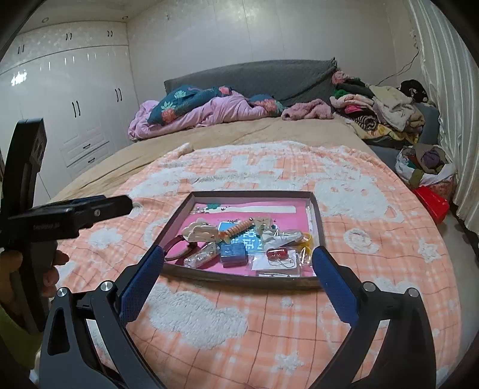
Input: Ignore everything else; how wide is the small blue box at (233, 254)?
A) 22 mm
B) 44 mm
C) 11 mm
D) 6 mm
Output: B)
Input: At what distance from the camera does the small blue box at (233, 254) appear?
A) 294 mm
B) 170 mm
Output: A)
